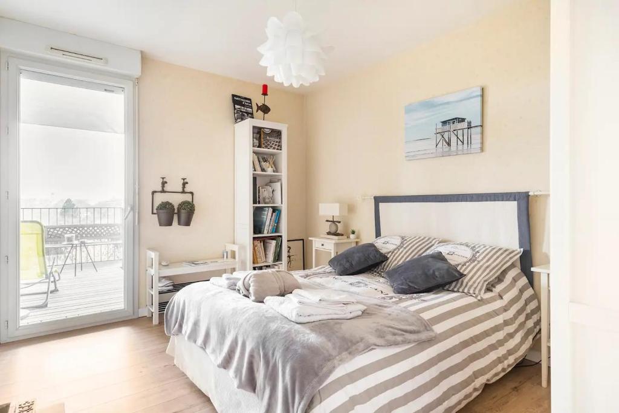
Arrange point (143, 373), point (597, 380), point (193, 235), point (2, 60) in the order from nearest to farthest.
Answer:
1. point (597, 380)
2. point (143, 373)
3. point (2, 60)
4. point (193, 235)

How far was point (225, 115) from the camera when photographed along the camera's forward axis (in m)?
4.11

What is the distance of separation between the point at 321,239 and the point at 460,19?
2.49 meters

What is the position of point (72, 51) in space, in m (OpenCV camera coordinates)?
(-2.13, -1.39, 3.09)

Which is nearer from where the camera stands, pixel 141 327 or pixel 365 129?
pixel 141 327

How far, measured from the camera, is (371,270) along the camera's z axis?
2969 mm

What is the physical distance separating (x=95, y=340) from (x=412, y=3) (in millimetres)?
3749

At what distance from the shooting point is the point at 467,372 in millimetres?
1853

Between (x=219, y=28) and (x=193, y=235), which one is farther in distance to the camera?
(x=193, y=235)

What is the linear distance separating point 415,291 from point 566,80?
1.66m

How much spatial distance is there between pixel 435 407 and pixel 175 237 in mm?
3028

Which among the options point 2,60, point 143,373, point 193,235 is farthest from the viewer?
point 193,235

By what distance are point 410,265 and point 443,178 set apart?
1.10 metres

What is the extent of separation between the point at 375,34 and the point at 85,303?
3.67m

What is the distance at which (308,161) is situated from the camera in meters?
4.77

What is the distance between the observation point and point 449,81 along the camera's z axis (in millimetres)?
3084

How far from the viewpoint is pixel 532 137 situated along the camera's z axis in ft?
8.38

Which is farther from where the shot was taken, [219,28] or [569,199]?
[219,28]

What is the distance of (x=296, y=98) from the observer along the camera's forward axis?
4.73 m

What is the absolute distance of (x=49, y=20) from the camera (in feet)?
9.34

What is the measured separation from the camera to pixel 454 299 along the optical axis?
2.14 meters

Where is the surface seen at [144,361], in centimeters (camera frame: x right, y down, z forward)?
(-121, 114, 254)

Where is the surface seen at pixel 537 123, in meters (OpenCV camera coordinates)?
(1.67, -0.61, 2.53)
